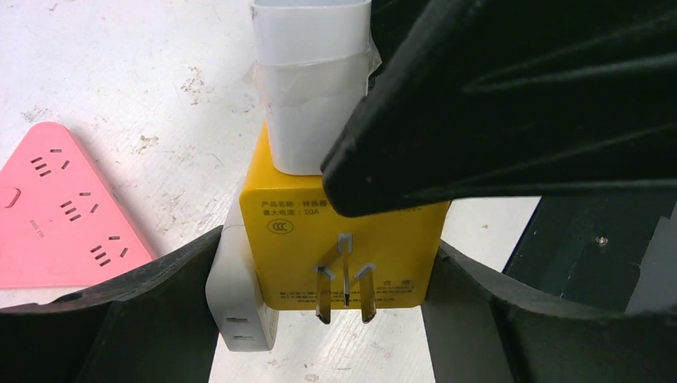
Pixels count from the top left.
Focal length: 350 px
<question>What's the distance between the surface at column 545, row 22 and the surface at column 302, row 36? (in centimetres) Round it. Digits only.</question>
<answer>4</answer>
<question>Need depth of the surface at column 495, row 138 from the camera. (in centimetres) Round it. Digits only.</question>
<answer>6</answer>
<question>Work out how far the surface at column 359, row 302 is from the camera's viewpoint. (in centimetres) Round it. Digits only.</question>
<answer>12</answer>
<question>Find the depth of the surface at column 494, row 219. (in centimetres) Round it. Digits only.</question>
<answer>35</answer>
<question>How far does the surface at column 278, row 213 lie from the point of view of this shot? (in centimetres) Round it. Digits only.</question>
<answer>10</answer>
